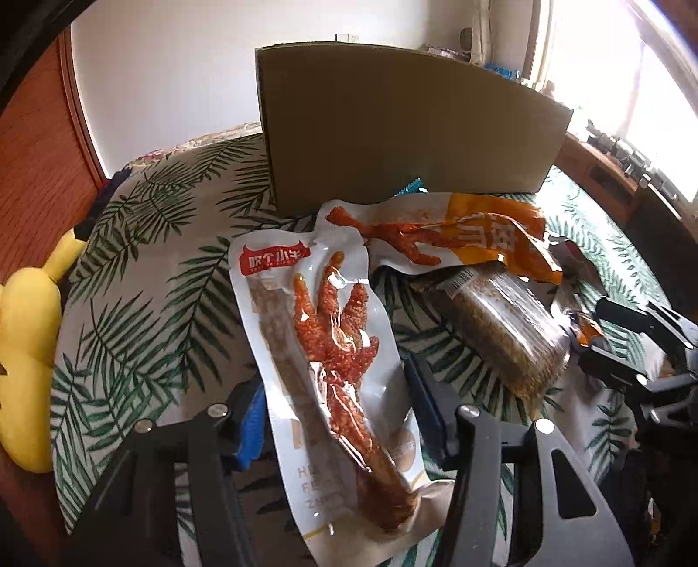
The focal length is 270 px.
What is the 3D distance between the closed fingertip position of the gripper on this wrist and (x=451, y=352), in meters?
0.055

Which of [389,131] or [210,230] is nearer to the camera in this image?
[389,131]

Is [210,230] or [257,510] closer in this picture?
[257,510]

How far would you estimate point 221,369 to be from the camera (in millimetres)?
120

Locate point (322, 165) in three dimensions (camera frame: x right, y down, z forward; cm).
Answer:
(-1.6, -8.1, 16.1)

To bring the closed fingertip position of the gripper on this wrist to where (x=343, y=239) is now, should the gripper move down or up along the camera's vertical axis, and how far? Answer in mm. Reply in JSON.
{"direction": "up", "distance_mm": 63}

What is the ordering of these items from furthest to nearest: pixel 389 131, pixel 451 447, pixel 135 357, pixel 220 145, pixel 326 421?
pixel 220 145 → pixel 389 131 → pixel 135 357 → pixel 326 421 → pixel 451 447

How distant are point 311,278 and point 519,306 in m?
0.112

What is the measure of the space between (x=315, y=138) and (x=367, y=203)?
0.235 ft

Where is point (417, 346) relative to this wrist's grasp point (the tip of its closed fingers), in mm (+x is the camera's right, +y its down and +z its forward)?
(37, -6, 3)

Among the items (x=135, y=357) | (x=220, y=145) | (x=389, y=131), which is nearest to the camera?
(x=135, y=357)

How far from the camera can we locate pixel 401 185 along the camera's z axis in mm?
195

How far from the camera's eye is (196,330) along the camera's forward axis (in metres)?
0.131

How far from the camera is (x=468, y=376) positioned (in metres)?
0.124

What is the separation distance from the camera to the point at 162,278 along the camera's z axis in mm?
152

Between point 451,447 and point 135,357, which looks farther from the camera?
point 135,357

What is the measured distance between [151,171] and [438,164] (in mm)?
335

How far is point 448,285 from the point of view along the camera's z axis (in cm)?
13.4

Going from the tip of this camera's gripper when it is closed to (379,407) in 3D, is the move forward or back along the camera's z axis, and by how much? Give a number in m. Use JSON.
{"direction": "back", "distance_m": 0.031}

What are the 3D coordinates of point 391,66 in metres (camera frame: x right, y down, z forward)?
(0.025, -0.127, 0.112)

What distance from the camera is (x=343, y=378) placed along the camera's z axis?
0.103 m

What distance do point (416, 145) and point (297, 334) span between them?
0.150 m

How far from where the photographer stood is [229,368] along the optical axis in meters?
0.120

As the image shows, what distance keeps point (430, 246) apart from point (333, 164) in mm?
82

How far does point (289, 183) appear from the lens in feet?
0.541

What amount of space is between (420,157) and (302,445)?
0.632 ft

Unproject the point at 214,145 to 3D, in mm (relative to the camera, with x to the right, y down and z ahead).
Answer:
(-171, -186, 280)
